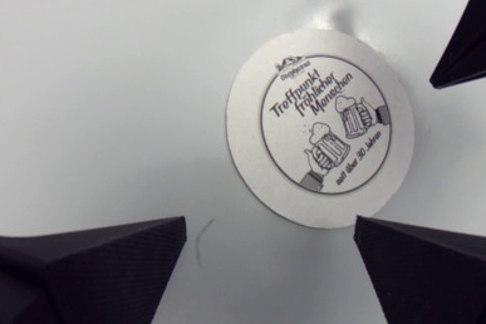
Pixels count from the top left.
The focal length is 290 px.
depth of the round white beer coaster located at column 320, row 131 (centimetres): 13.6
